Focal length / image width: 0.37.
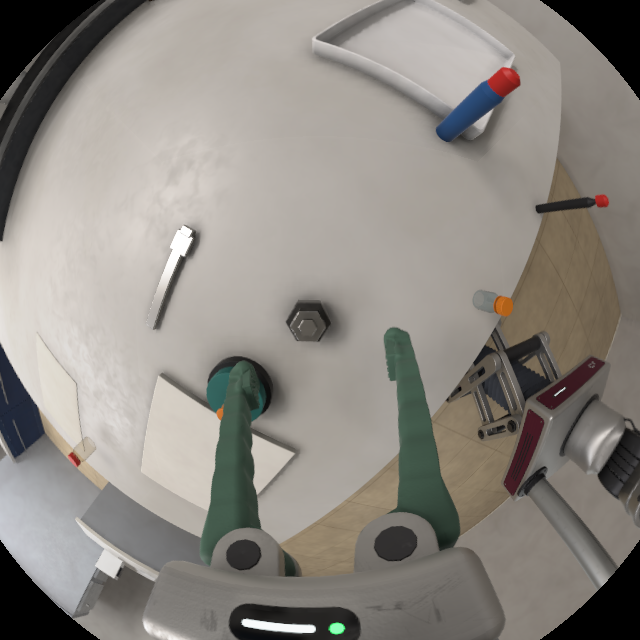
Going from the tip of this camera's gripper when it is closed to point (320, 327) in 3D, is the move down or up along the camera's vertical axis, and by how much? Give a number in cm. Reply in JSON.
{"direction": "up", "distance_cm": 2.2}

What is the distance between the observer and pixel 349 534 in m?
1.701

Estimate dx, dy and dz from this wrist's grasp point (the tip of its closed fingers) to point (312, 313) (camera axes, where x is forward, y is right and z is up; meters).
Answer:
(0.069, -0.007, 0.036)

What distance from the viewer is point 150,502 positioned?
0.392 m

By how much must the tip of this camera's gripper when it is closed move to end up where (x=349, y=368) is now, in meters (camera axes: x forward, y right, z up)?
(0.127, 0.039, -0.033)

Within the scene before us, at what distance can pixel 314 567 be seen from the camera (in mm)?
1996

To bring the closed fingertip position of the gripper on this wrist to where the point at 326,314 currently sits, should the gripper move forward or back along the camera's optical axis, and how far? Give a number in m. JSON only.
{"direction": "forward", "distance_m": 0.088}

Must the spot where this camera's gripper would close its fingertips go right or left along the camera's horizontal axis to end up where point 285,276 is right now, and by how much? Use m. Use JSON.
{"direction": "left", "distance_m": 0.040}

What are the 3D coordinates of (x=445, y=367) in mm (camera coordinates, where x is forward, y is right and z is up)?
(302, 183, -69)

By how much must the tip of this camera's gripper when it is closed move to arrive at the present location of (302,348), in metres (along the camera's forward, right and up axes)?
(0.119, -0.021, -0.006)

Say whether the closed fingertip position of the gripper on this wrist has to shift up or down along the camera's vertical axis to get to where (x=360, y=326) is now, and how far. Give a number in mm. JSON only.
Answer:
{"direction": "up", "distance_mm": 22}

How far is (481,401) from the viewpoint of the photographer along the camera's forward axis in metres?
0.585

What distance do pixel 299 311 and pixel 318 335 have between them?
0.032 meters

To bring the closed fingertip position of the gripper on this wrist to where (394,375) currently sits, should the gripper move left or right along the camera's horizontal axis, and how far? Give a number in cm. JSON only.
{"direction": "right", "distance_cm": 4.5}

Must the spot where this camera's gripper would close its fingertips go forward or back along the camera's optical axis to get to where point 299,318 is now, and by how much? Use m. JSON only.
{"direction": "forward", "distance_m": 0.070}

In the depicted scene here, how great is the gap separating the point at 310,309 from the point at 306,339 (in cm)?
3.2

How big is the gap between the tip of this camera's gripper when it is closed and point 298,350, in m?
0.123

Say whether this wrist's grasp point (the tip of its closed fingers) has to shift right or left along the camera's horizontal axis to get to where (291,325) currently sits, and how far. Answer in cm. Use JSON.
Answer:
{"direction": "left", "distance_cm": 2.9}

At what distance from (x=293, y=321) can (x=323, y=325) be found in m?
0.031

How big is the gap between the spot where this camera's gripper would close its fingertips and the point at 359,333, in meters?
0.127
